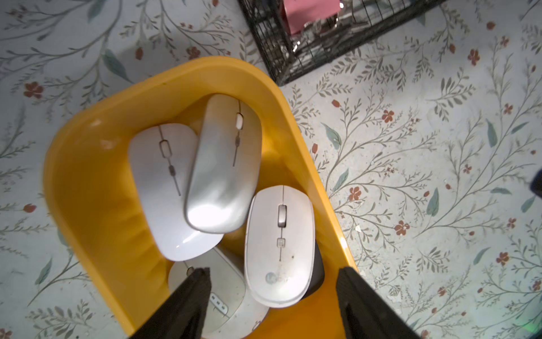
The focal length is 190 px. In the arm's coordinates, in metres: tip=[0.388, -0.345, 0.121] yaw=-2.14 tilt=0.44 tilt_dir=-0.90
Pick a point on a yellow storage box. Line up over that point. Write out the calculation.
Yellow storage box: pixel (87, 181)
Where the gripper would land: (259, 232)
Error right in the picture ≈ -0.127 m
Error up in the picture ≈ 0.040 m
Picture right, in the arm's axes = (cos(yaw), sin(yaw)) = (cos(-2.14), sin(-2.14)) = (-0.539, -0.842)
Picture up, in the arm's axes = (-sin(yaw), cos(yaw)) = (0.842, -0.539)
Move = error right × picture right + error up × picture up = -0.127 × (-0.539, -0.842) + 0.040 × (0.842, -0.539) = (0.102, 0.085) m
New position = tip + move = (0.388, -0.345) + (0.102, 0.085) = (0.490, -0.260) m
Distance to move = √(0.102² + 0.085²) = 0.133 m
Lined up to begin with (within 0.02 m)? 0.133 ≥ 0.02, so no
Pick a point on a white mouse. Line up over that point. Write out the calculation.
White mouse: pixel (280, 243)
Where the gripper would land: (259, 232)
Error right in the picture ≈ 0.017 m
Error up in the picture ≈ -0.007 m
Picture right, in the arm's axes = (cos(yaw), sin(yaw)) = (cos(-2.14), sin(-2.14)) = (-0.539, -0.842)
Picture up, in the arm's axes = (-sin(yaw), cos(yaw)) = (0.842, -0.539)
Move = error right × picture right + error up × picture up = 0.017 × (-0.539, -0.842) + (-0.007) × (0.842, -0.539) = (-0.015, -0.011) m
New position = tip + move = (0.388, -0.345) + (-0.015, -0.011) = (0.373, -0.356) m
Distance to move = √((-0.015)² + (-0.011)²) = 0.019 m
Lined up to begin with (within 0.02 m)? 0.019 < 0.02, so yes
